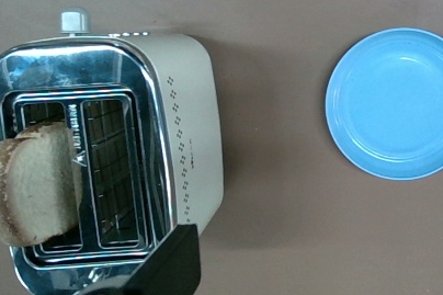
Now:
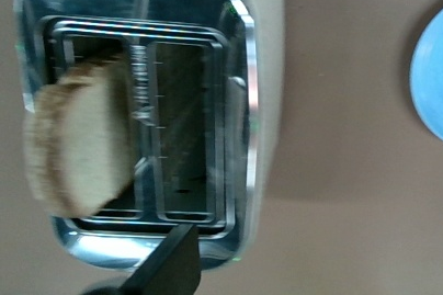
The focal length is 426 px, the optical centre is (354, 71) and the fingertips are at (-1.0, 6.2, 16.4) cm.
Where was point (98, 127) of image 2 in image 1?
[45, 171]
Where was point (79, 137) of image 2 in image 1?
[26, 177]
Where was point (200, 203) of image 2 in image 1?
[133, 233]
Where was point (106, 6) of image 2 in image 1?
[47, 78]
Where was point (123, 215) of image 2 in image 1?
[70, 249]
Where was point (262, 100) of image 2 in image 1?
[171, 137]
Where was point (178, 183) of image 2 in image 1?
[118, 221]
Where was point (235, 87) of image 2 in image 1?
[146, 127]
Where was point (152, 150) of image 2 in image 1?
[87, 187]
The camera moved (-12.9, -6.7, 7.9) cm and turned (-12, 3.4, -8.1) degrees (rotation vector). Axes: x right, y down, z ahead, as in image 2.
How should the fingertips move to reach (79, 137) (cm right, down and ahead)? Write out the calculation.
Match in image 1: (26, 177)
Lens distortion: small
Without the rotation = (26, 177) rotated by (12, -3.4, 8.1) degrees = (-15, 39)
Shift in y = 39 - 137 = -98 px
Pixels from centre = 39 - 71 = -32 px
Depth = (focal length * move down - pixels from centre * move ahead) / shift = (426 * (-6.7) - (-32) * 7.9) / (-98) = (-2854.2 - (-252.8)) / (-98) = -2601.4 / (-98) = 26.5 cm
Right of the camera ≈ -17.3 cm
Down from the camera ≈ 4.1 cm
Offset = (right, down, depth) - fingertips = (-17.3, 4.1, 26.5) - (-1.0, 6.2, 16.4) = (-16.3, -2.1, 10.1) cm
If I closed now, would that point be between the fingertips? no
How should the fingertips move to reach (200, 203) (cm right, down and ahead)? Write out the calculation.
Match in image 1: (133, 233)
Lens distortion: small
Without the rotation = (133, 233) rotated by (12, -3.4, 8.1) degrees = (97, 108)
Shift in x = 97 - 200 = -103 px
Pixels from centre = 97 - 354 = -257 px
Depth = (focal length * move right - pixels from centre * move ahead) / shift = (426 * (-12.9) - (-257) * 7.9) / (-103) = (-5495.4 - (-2030.3)) / (-103) = -3465.1 / (-103) = 33.6 cm
Right of the camera = (x - centre x) * depth / focal length = (200 - 354) * 33.6 / 426 = -12.1 cm
Down from the camera = (y - centre y) * depth / focal length = (203 - 71) * 33.6 / 426 = 10.4 cm
Offset = (right, down, depth) - fingertips = (-12.1, 10.4, 33.6) - (-1.0, 6.2, 16.4) = (-11.1, 4.2, 17.2) cm
If I closed now, would that point be between the fingertips? no
